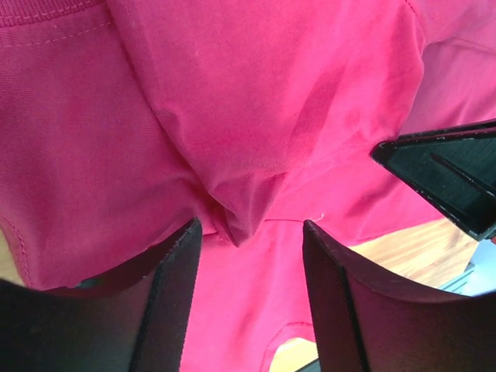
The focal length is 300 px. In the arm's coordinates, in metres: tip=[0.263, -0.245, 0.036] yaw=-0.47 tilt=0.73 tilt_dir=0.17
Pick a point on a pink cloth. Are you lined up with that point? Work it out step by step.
Pink cloth: at (153, 114)
Spot straight below the gripper: (248, 228)
Offset right in the picture ~ -0.033 m
Offset up in the picture ~ 0.057 m
Picture right, in the arm's axes = (cos(yaw), sin(yaw)) = (cos(-0.47), sin(-0.47)) = (0.892, -0.453)
Picture up, in the arm's axes = (-sin(yaw), cos(yaw)) = (0.453, 0.892)
Move = offset right * picture right + offset up * picture up = -0.033 * (0.892, -0.453) + 0.057 * (0.453, 0.892) = (-0.004, 0.066) m
New position = tip + move = (0.263, -0.245) + (-0.004, 0.066) = (0.259, -0.179) m
Length of the move = sqrt((-0.004)**2 + 0.066**2) = 0.066 m
Lined up (within 0.02 m)? 0.066 >= 0.02, so no
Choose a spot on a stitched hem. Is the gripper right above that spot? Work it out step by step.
Stitched hem: at (36, 12)
Spot straight below the gripper: (248, 228)
Offset right in the picture ~ -0.064 m
Offset up in the picture ~ 0.091 m
Picture right, in the arm's axes = (cos(yaw), sin(yaw)) = (cos(-0.47), sin(-0.47)) = (0.892, -0.453)
Picture up, in the arm's axes = (-sin(yaw), cos(yaw)) = (0.453, 0.892)
Move = offset right * picture right + offset up * picture up = -0.064 * (0.892, -0.453) + 0.091 * (0.453, 0.892) = (-0.016, 0.110) m
New position = tip + move = (0.263, -0.245) + (-0.016, 0.110) = (0.247, -0.135) m
Length of the move = sqrt((-0.016)**2 + 0.110**2) = 0.111 m
Lined up (within 0.02 m)? 0.111 >= 0.02, so no
